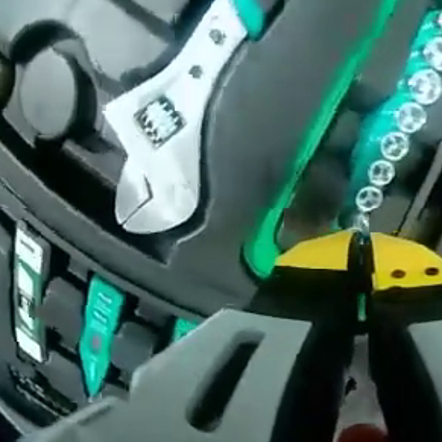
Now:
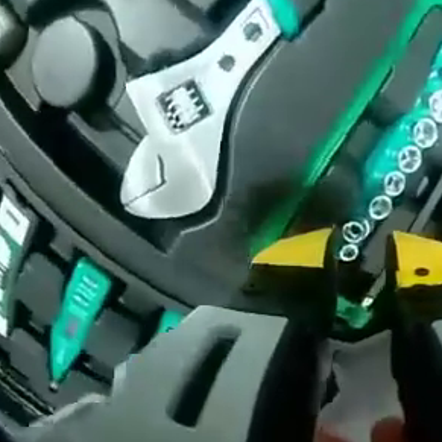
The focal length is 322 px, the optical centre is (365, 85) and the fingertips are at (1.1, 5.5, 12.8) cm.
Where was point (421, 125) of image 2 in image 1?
[406, 109]
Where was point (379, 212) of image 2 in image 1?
[369, 203]
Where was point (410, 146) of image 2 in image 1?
[395, 132]
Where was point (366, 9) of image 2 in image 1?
out of view
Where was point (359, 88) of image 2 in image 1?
[334, 79]
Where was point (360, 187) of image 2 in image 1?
[348, 179]
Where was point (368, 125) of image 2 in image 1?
[349, 114]
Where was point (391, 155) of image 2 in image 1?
[374, 143]
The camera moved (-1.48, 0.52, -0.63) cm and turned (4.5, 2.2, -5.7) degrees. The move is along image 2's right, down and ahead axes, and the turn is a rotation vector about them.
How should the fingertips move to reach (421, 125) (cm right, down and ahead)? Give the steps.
Same point in image 1: (406, 109)
Lens distortion: small
Corrected for the turn = (406, 109) rotated by (-4.5, -2.2, 5.7) degrees = (390, 138)
Parallax in x = 390 - 421 = -31 px
Pixels from centre = 390 - 365 = 25 px
Depth = (focal length * move right - pixels from centre * move ahead) / parallax = (322 * (-1.48) - 25 * (-0.63)) / (-31) = (-476.56 - (-15.75)) / (-31) = -460.81 / (-31) = 14.9 cm
Right of the camera = (x - centre x) * depth / focal length = (421 - 365) * 14.9 / 322 = 2.6 cm
Down from the camera = (y - centre y) * depth / focal length = (125 - 85) * 14.9 / 322 = 1.9 cm
From the fingertips = (right, down, depth) - fingertips = (2.6, 1.9, 14.9) - (1.1, 5.5, 12.8) = (1.5, -3.6, 2.1) cm
Between the fingers? no
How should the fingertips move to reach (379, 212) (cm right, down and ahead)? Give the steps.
Same point in image 1: (369, 203)
Lens distortion: small
Corrected for the turn = (369, 203) rotated by (-4.5, -2.2, 5.7) degrees = (343, 232)
Parallax in x = 343 - 379 = -36 px
Pixels from centre = 343 - 365 = -22 px
Depth = (focal length * move right - pixels from centre * move ahead) / parallax = (322 * (-1.48) - (-22) * (-0.63)) / (-36) = (-476.56 - 13.86) / (-36) = -490.42 / (-36) = 13.6 cm
Right of the camera ≈ 0.6 cm
Down from the camera ≈ 5.7 cm
From the fingertips = (right, down, depth) - fingertips = (0.6, 5.7, 13.6) - (1.1, 5.5, 12.8) = (-0.5, 0.2, 0.8) cm
Between the fingers? maybe
